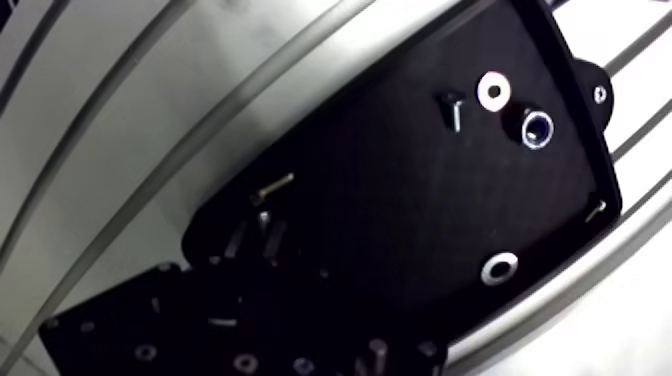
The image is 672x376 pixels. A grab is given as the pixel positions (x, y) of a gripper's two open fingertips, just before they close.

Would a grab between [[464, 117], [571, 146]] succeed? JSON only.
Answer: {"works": true}

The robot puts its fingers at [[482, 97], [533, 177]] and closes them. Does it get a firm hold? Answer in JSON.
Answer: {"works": false, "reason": "slips"}

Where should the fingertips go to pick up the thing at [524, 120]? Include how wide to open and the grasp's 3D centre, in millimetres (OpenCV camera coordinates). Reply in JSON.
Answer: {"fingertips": [[504, 163], [543, 87]], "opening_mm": 42, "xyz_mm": [91, -34, 162]}

